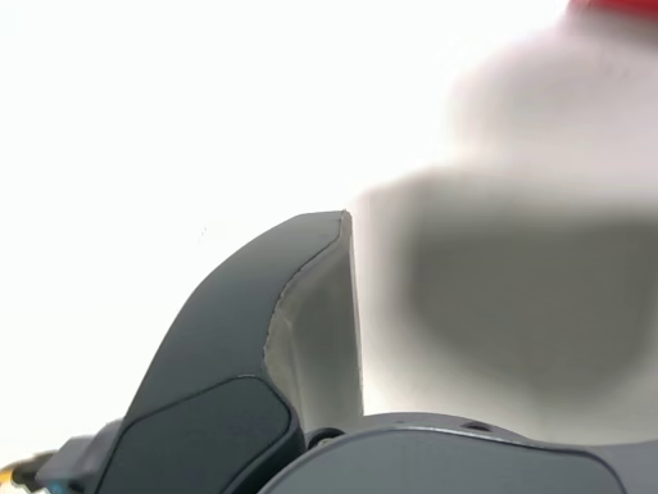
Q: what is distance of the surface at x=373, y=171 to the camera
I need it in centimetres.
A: 19.2 centimetres
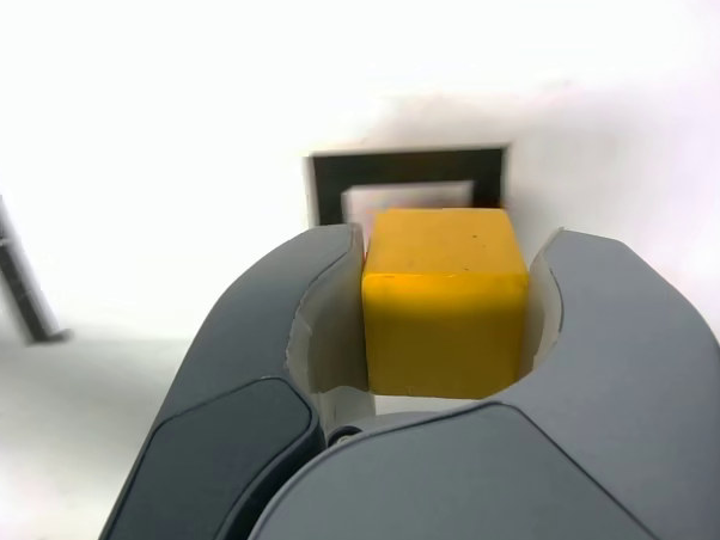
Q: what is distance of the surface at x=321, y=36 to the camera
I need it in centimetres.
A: 20.5 centimetres
